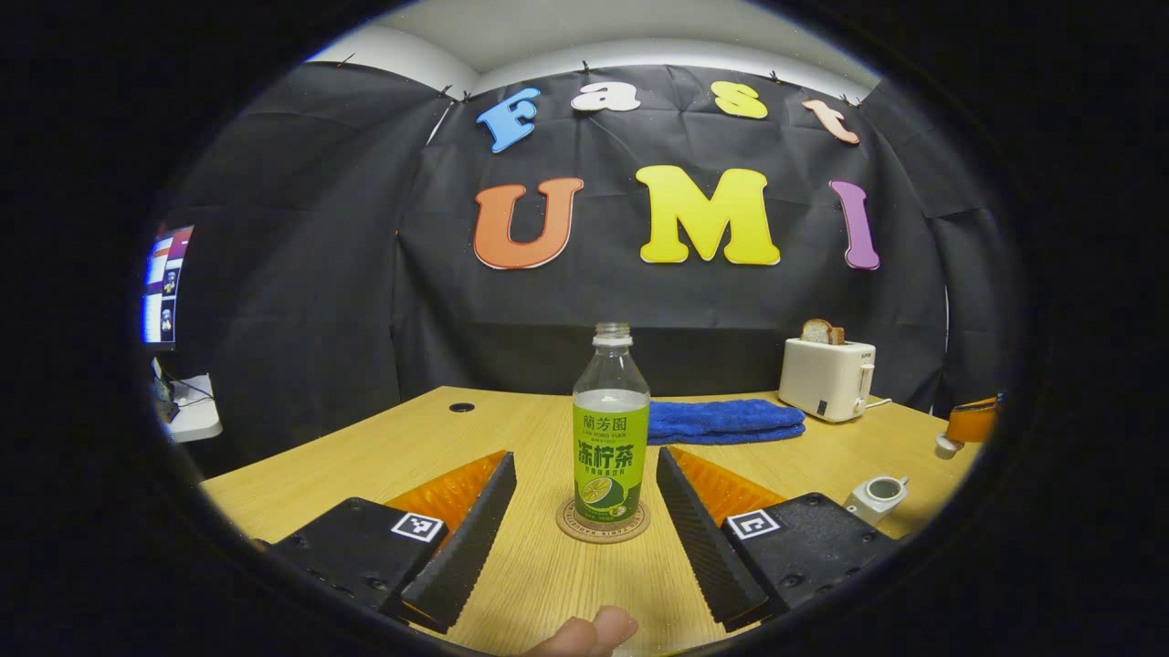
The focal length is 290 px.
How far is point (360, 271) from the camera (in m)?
0.590
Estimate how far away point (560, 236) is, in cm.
63.0
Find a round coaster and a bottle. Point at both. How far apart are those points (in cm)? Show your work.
Round coaster: at (582, 532), depth ≈ 19.6 cm
Bottle: at (610, 391), depth ≈ 18.3 cm
Offset across the image ≈ 15.3 cm
Depth offset = 19.6 - 18.3 = 1.3 cm
Straight-line distance = √(offset across the image² + depth offset²) = √(15.3² + 1.3²) = 15.4 cm
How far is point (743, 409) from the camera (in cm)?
41.9
